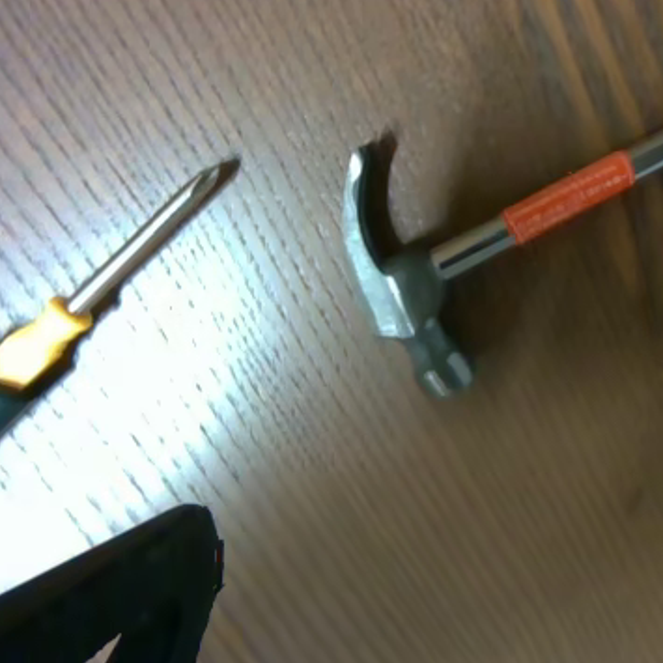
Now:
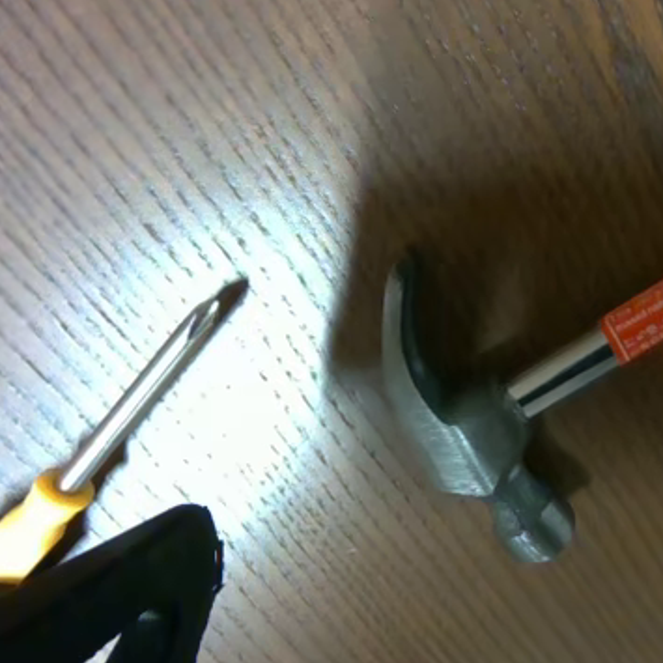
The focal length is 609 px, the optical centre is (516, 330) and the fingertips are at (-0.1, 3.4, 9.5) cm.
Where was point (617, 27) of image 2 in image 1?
[526, 4]
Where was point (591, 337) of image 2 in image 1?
[494, 222]
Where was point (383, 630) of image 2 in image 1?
[315, 469]
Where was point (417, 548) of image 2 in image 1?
[350, 397]
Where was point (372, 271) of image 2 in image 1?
[336, 162]
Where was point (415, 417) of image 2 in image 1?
[360, 271]
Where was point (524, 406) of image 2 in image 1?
[443, 269]
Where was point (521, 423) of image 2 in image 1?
[439, 282]
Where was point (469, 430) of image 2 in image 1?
[399, 282]
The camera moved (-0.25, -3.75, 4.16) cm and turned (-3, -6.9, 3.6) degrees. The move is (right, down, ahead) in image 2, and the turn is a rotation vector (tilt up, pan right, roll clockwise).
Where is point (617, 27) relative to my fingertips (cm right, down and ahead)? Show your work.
Match in image 1: (526, 4)
Lens distortion: small
Without the rotation = (526, 4) rotated by (3, 6.9, -3.6) degrees = (579, -43)
Shift in y = -43 - 27 = -70 px
Pixels from centre = -43 - 330 = -373 px
Depth = (focal length * move down - pixels from centre * move ahead) / shift = (609 * (-3.75) - (-373) * 4.16) / (-70) = (-2283.75 - (-1551.68)) / (-70) = -732.07 / (-70) = 10.5 cm
Right of the camera = (x - centre x) * depth / focal length = (617 - 516) * 10.5 / 609 = 1.7 cm
Down from the camera = (y - centre y) * depth / focal length = (27 - 330) * 10.5 / 609 = -5.2 cm
From the fingertips = (right, down, depth) - fingertips = (1.7, -5.2, 10.5) - (-0.1, 3.4, 9.5) = (1.8, -8.6, 1.0) cm
If I closed now, would that point be between the fingertips? no
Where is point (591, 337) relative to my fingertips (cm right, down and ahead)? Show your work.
Match in image 1: (494, 222)
Lens distortion: small
Without the rotation = (494, 222) rotated by (3, 6.9, -3.6) degrees = (560, 188)
Shift in y = 188 - 337 = -149 px
Pixels from centre = 188 - 330 = -142 px
Depth = (focal length * move down - pixels from centre * move ahead) / shift = (609 * (-3.75) - (-142) * 4.16) / (-149) = (-2283.75 - (-590.72)) / (-149) = -1693.03 / (-149) = 11.4 cm
Right of the camera = (x - centre x) * depth / focal length = (591 - 516) * 11.4 / 609 = 1.4 cm
Down from the camera = (y - centre y) * depth / focal length = (337 - 330) * 11.4 / 609 = 0.1 cm
From the fingertips = (right, down, depth) - fingertips = (1.4, 0.1, 11.4) - (-0.1, 3.4, 9.5) = (1.5, -3.3, 1.9) cm
If I closed now, would that point be between the fingertips? no
